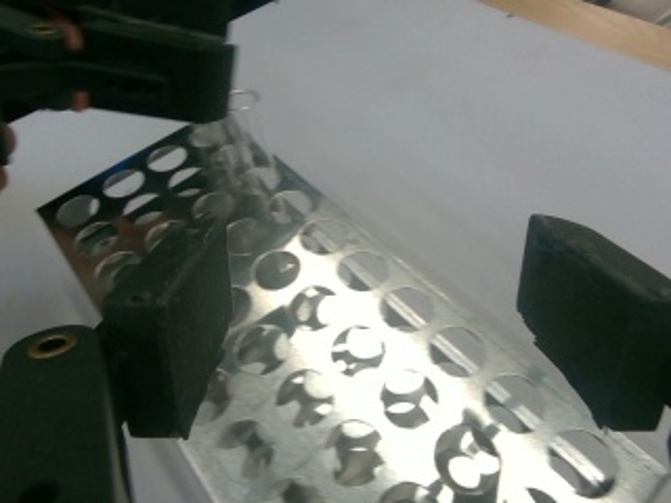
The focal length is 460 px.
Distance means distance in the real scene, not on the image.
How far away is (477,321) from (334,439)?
0.062m

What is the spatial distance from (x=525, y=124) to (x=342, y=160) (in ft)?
0.437

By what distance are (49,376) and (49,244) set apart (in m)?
0.274

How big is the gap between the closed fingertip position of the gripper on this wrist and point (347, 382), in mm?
49

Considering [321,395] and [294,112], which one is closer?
[321,395]

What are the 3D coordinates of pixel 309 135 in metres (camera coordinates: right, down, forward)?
(-0.019, -0.086, 0.337)

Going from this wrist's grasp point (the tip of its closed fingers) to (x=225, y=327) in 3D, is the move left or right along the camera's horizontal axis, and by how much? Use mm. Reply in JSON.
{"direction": "left", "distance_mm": 34}

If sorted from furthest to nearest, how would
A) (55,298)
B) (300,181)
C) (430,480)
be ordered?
1. (55,298)
2. (300,181)
3. (430,480)

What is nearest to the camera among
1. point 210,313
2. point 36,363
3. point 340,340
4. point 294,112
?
point 36,363

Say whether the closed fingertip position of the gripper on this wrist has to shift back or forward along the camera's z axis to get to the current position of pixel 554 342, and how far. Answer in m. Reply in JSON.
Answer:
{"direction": "back", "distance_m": 0.022}

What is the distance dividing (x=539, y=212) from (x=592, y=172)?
5.1cm

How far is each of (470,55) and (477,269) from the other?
8.62 inches

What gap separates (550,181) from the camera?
287 millimetres

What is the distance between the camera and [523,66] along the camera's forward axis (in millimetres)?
364

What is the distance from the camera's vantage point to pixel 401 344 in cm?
15.3

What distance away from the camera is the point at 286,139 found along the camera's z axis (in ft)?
1.106

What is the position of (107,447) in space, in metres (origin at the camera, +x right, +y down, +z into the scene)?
(-0.026, 0.022, 0.052)

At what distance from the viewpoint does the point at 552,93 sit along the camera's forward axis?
340 mm

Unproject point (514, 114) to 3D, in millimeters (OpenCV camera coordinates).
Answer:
(131, -101, 330)

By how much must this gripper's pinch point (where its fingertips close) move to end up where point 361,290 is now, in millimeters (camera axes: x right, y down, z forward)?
(-1, 6, 55)

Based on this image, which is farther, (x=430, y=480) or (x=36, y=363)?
(x=430, y=480)

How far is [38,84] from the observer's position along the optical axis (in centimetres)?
11.2

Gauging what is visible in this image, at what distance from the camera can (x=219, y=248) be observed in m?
0.095

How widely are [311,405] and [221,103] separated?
9.8 cm

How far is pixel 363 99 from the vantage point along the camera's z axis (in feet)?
1.172

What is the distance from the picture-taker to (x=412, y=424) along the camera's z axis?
0.449 feet

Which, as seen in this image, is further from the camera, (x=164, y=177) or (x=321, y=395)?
(x=164, y=177)
